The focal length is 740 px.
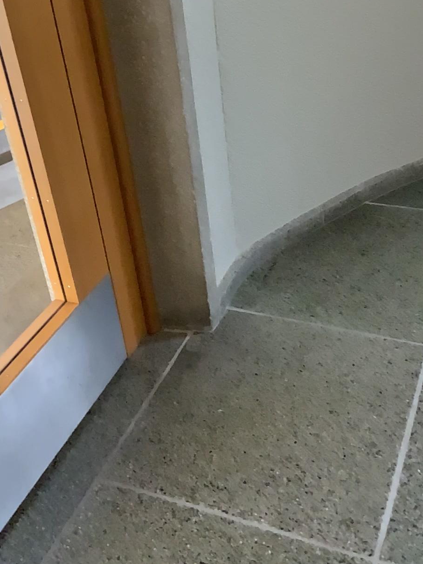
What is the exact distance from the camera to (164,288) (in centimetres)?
219

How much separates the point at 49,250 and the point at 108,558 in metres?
0.71

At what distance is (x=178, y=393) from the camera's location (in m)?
2.07

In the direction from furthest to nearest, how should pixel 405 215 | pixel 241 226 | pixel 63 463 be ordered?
1. pixel 405 215
2. pixel 241 226
3. pixel 63 463

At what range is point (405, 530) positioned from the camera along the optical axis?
5.42ft

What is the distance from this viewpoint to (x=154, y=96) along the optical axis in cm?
183

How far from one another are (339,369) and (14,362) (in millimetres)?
878

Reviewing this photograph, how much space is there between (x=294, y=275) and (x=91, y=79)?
988mm

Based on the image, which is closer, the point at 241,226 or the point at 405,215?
the point at 241,226

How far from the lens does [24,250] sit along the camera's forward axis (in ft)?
8.96

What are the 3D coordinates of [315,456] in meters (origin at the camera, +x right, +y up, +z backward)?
(0.25, -0.42, -1.84)

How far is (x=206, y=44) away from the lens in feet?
6.48

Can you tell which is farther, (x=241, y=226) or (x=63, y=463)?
(x=241, y=226)

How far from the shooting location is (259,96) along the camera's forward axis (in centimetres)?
223

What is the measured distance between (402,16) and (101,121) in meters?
1.21

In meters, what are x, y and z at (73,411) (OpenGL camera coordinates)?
(-0.36, -0.34, -1.99)

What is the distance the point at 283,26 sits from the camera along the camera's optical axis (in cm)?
218

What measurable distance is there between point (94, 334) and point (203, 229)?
0.41 meters

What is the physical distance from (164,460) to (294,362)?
469mm

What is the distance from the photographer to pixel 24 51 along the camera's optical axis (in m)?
1.53

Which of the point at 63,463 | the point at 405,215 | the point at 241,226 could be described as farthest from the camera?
the point at 405,215

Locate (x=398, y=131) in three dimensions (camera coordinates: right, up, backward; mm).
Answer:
(702, 561, -2723)
